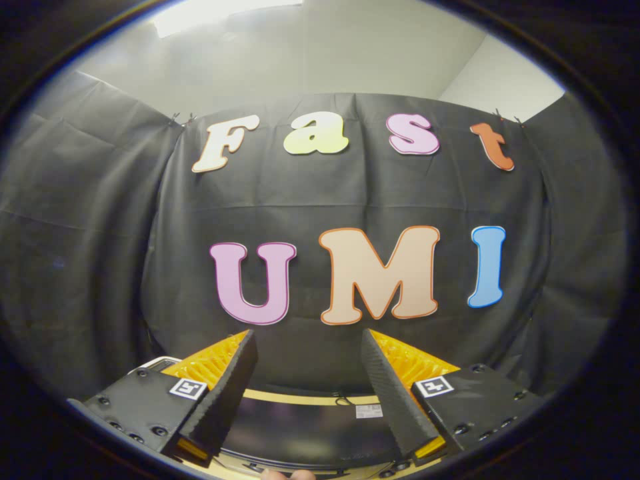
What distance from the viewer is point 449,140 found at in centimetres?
66.3

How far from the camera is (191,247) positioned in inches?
27.78

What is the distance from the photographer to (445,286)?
0.582 meters

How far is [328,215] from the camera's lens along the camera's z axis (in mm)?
655

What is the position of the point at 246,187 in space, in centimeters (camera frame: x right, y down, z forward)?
(-25.9, -21.7, 72.3)

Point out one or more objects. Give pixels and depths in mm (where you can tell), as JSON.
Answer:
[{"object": "black cloth wall", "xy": [82, 253]}, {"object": "table", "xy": [309, 399], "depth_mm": 555}]

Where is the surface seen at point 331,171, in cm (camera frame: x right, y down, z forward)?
(3.7, -26.0, 69.2)

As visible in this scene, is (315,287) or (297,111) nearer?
(315,287)

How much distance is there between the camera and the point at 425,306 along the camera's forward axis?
578 millimetres

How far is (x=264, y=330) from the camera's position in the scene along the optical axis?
62.7 cm

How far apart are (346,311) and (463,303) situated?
392 millimetres

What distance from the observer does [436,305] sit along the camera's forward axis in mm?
577

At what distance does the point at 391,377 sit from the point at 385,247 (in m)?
0.563

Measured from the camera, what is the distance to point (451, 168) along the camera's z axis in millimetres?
641

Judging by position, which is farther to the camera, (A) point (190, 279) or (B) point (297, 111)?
(B) point (297, 111)

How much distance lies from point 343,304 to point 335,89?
1.119m

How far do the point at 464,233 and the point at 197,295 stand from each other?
0.946m

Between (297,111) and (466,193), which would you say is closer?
(466,193)
